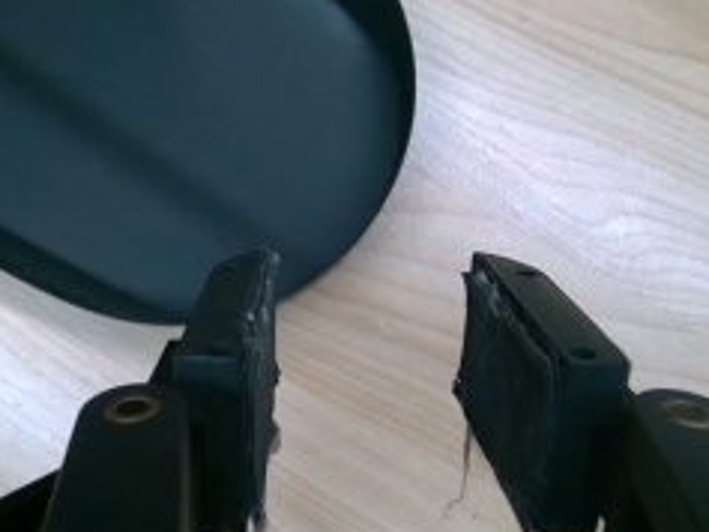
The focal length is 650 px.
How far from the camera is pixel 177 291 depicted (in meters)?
0.224

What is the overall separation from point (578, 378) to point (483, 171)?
6.73 inches

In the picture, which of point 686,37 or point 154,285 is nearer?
point 154,285

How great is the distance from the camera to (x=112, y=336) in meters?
0.223

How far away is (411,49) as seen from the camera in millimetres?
222

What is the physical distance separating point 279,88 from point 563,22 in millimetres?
108

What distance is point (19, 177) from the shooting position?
0.225 m

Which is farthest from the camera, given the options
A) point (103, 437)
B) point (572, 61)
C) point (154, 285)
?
point (572, 61)

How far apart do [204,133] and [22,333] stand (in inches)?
3.75

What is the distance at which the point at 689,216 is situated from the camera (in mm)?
241

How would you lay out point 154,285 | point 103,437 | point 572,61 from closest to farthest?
point 103,437
point 154,285
point 572,61

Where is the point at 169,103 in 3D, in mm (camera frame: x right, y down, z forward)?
(-67, -58, 230)

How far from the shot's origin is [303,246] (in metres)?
0.228

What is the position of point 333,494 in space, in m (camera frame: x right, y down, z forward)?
(-0.007, 0.079, 0.222)

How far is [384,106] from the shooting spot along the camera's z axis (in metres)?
0.235

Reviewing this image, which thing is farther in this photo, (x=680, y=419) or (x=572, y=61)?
(x=572, y=61)

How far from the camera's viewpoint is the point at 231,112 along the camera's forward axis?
23.1 centimetres

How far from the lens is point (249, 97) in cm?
23.2

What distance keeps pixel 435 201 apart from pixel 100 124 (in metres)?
0.123

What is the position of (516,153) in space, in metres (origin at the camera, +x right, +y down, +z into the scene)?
(0.058, -0.040, 0.239)

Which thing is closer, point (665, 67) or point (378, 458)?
point (378, 458)

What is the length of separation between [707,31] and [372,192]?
0.139 meters

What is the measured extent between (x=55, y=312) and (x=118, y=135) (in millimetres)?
66
